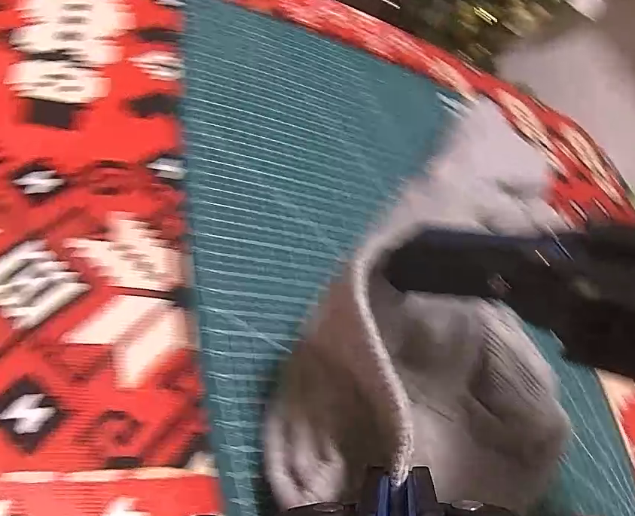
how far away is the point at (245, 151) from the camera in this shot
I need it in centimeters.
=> 30.7
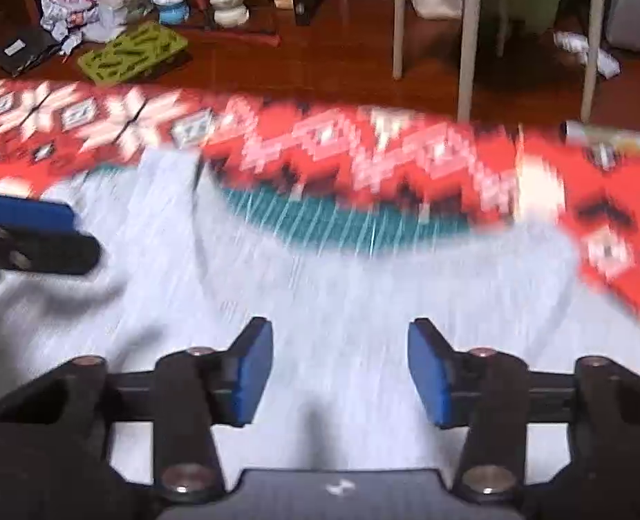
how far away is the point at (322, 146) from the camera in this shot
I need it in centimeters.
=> 34.8
